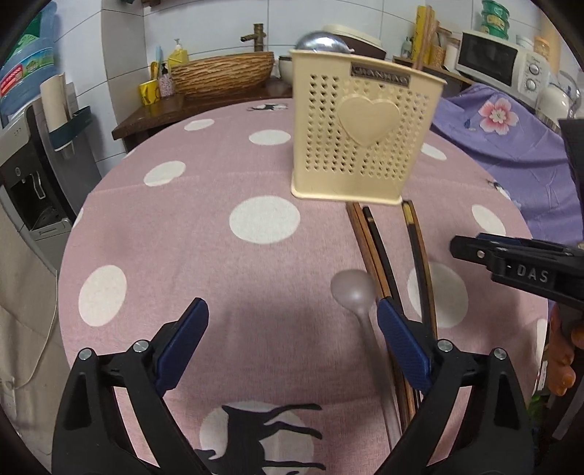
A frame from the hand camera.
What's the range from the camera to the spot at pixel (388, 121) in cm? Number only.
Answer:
16.9
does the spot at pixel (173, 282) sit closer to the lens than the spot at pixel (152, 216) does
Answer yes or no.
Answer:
yes
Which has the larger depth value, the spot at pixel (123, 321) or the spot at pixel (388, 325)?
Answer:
spot at pixel (123, 321)
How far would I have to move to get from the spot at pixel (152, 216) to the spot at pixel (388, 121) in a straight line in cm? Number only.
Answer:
26.7
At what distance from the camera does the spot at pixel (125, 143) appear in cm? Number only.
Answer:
60.6
